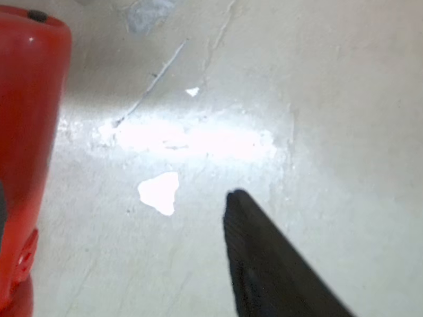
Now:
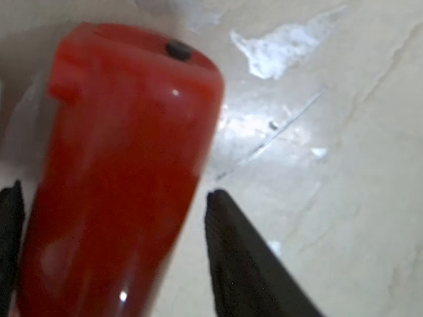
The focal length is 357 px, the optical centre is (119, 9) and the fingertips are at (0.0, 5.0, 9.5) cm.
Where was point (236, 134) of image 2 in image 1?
[128, 83]
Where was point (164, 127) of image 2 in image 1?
[26, 64]
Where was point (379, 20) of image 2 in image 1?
out of view
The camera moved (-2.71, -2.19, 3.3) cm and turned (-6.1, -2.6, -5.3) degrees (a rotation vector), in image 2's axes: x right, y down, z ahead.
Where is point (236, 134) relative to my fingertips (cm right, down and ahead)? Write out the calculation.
Same point in image 1: (128, 83)
Lens distortion: small
Corrected for the turn = (128, 83) rotated by (6.1, 2.6, 5.3) degrees = (139, 45)
Parallax in x = 139 - 236 = -97 px
Pixels from centre = 139 - 119 = 20 px
Depth = (focal length × move right - pixels from centre × move ahead) / parallax = (357 × (-2.71) - 20 × 3.3) / (-97) = (-967.47 - 66) / (-97) = -1033.47 / (-97) = 10.7 cm
Right of the camera ≈ 3.5 cm
Down from the camera ≈ 3.5 cm
Offset = (right, down, depth) - fingertips = (3.5, 3.5, 10.7) - (0.0, 5.0, 9.5) = (3.5, -1.5, 1.2) cm
Is that point where the fingertips would close? no
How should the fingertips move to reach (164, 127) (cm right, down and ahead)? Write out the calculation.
Same point in image 1: (26, 64)
Lens distortion: small
Corrected for the turn = (26, 64) rotated by (6.1, 2.6, 5.3) degrees = (41, 17)
Parallax in x = 41 - 164 = -123 px
Pixels from centre = 41 - 119 = -78 px
Depth = (focal length × move right - pixels from centre × move ahead) / parallax = (357 × (-2.71) - (-78) × 3.3) / (-123) = (-967.47 - (-257.4)) / (-123) = -710.07 / (-123) = 5.8 cm
Right of the camera = (x - centre x) × depth / focal length = (164 - 119) × 5.8 / 357 = 0.7 cm
Down from the camera = (y - centre y) × depth / focal length = (127 - 9) × 5.8 / 357 = 1.9 cm
Offset = (right, down, depth) - fingertips = (0.7, 1.9, 5.8) - (0.0, 5.0, 9.5) = (0.7, -3.1, -3.7) cm
Is that point where the fingertips would close? no
